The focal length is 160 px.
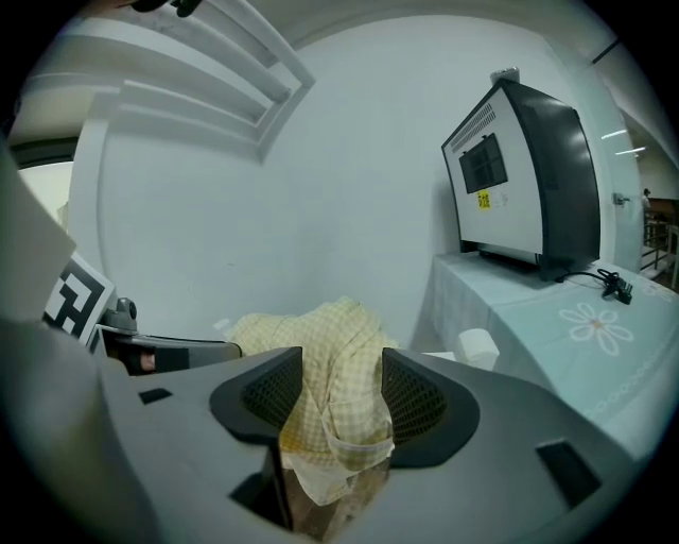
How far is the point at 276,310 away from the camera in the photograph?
97.4 cm

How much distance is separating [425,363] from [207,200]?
0.97 meters

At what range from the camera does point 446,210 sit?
0.67m

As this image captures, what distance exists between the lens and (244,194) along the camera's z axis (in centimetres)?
83.2

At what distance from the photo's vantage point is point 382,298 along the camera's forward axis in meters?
0.90

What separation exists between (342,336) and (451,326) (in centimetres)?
56.8

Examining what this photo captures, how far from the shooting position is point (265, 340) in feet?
0.49

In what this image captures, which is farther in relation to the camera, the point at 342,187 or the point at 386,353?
the point at 342,187

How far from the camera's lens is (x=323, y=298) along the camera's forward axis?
104.2cm

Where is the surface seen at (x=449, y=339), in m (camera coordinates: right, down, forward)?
(0.421, 0.259, 0.506)

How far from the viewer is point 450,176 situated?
519mm

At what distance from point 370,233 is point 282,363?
2.675ft

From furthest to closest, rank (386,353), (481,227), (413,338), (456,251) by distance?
(413,338) > (456,251) > (481,227) > (386,353)

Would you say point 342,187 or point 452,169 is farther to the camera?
point 342,187

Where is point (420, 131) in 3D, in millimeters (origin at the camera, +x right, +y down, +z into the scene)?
(412, -695, 594)

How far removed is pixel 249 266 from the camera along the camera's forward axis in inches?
32.97

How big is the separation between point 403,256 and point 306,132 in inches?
36.98

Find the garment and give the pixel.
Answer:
(329,368)
